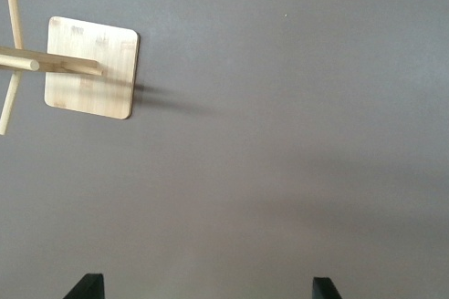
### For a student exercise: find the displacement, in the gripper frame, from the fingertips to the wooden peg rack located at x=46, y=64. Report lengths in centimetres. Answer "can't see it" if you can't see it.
You'd move 23.3 centimeters left, 16.6 centimeters up and 31.3 centimeters forward.

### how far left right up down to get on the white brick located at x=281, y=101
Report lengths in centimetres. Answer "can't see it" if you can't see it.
can't see it

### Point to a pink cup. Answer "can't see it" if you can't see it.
can't see it

